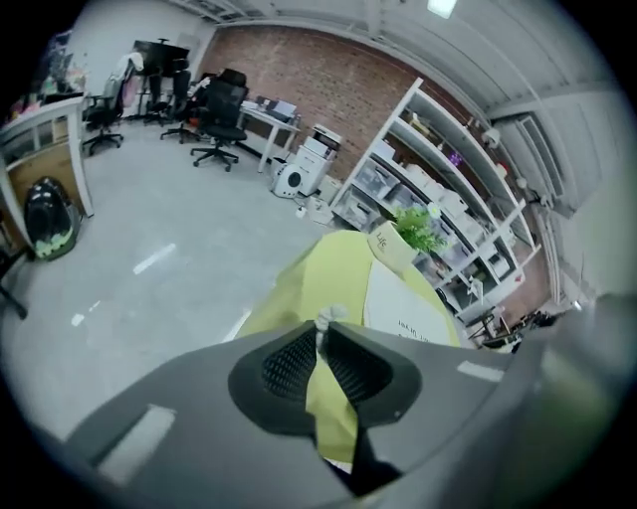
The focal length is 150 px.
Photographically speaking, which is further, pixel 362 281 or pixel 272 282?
pixel 272 282

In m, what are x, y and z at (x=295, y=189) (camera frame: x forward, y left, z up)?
(1.710, 0.305, 0.710)

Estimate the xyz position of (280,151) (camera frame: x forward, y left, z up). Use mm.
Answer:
(2142, 655, 1576)

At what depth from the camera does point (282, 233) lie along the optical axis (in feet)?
4.24

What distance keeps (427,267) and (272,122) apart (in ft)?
8.93

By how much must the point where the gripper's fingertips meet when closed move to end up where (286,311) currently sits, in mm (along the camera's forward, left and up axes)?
(72, 52, -27)

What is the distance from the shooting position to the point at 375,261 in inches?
12.62

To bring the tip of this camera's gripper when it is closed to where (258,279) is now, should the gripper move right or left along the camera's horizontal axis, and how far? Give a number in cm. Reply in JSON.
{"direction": "left", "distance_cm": 39.4}

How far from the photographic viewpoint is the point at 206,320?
1.880 ft

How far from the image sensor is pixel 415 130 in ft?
3.78

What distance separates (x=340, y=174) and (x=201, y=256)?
2119 millimetres

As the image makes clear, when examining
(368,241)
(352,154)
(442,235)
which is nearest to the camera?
(368,241)

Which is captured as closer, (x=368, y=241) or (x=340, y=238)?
(x=340, y=238)

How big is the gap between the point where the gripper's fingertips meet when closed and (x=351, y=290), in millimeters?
126

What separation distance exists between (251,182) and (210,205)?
699 mm

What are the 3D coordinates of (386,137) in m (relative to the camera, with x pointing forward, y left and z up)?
(1.672, -0.894, 1.514)

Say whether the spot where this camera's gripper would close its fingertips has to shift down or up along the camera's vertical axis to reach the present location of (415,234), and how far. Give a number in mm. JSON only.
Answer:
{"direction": "up", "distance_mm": 86}

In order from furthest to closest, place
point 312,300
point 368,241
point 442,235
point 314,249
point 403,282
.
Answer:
point 442,235 → point 368,241 → point 403,282 → point 314,249 → point 312,300

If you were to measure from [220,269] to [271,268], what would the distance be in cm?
32.5

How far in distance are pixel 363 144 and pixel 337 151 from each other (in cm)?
39.3

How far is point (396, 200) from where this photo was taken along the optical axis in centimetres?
159.5

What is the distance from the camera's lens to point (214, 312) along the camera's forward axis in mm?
620

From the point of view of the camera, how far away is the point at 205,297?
638 mm

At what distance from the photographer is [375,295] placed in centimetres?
24.2

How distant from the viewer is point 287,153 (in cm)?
211.1

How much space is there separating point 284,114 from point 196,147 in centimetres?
133.1

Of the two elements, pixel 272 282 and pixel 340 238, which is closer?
pixel 340 238
